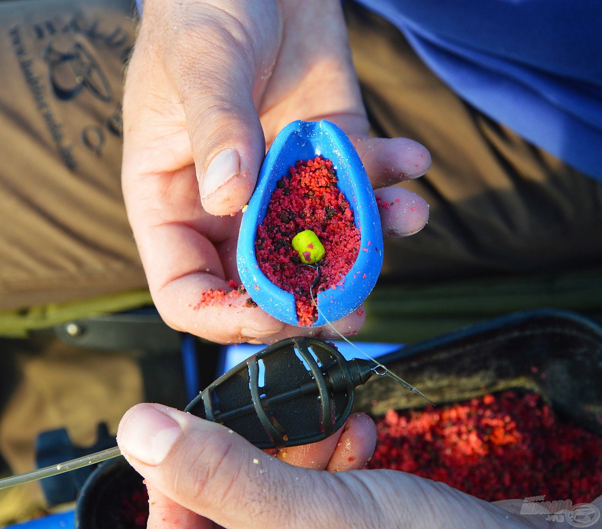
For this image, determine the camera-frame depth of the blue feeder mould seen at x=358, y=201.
223 millimetres

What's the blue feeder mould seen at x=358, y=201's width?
42 millimetres

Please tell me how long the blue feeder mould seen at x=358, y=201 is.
63 millimetres

